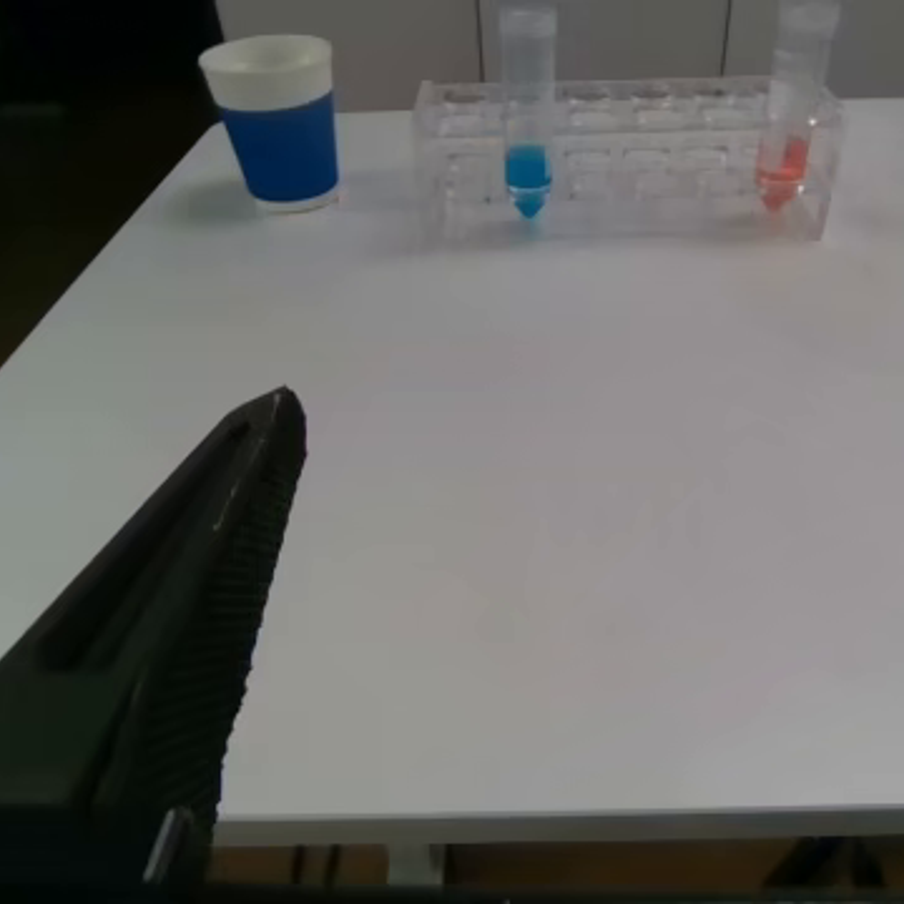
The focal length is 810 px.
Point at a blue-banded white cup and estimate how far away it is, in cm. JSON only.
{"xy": [267, 71], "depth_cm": 45.9}
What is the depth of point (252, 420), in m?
0.11
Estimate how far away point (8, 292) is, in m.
2.00
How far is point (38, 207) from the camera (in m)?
2.36
